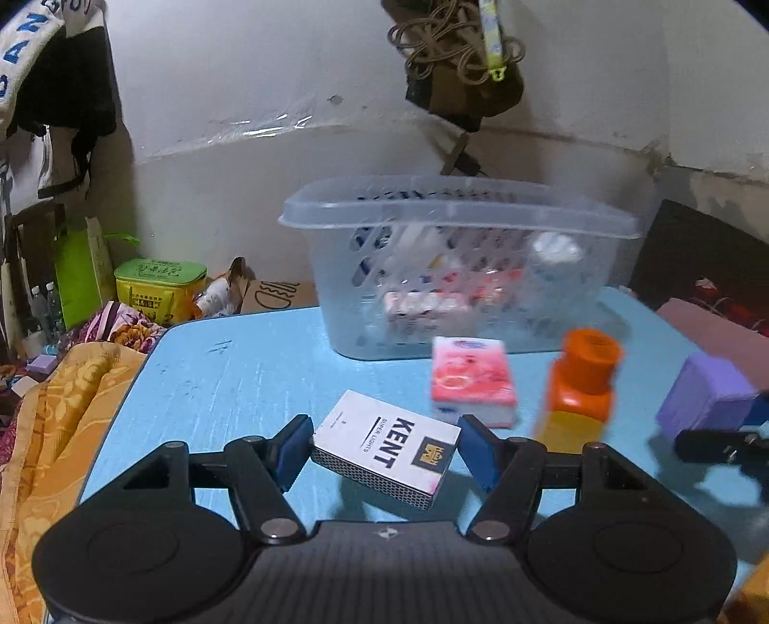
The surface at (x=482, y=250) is 95 mm above the table.
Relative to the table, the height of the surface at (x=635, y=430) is 0 mm.
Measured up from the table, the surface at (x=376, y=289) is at 65 mm.
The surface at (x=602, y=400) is 60 mm above the table.
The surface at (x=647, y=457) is 0 mm above the table.
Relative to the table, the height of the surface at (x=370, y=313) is 45 mm.
